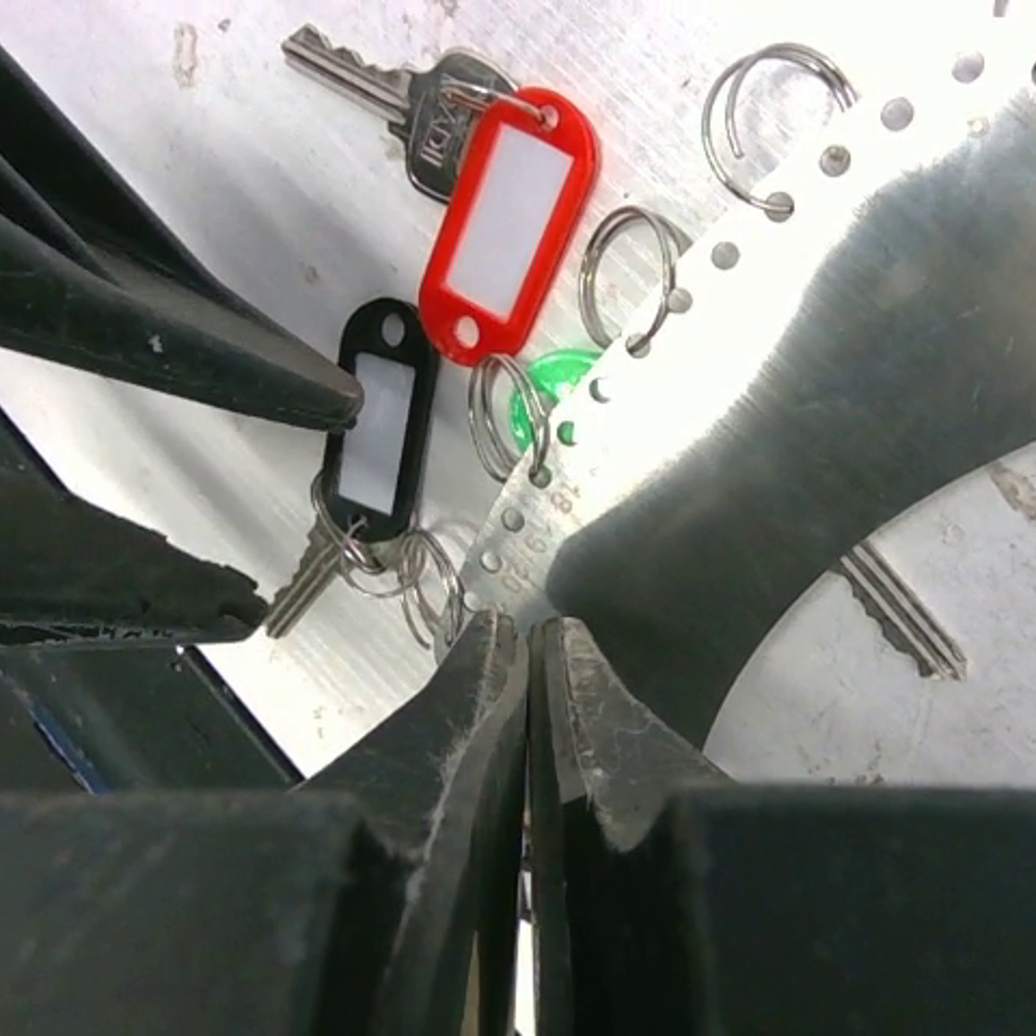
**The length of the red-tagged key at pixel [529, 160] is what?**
approx. 4.8 centimeters

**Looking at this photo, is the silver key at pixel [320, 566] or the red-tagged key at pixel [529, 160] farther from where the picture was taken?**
the silver key

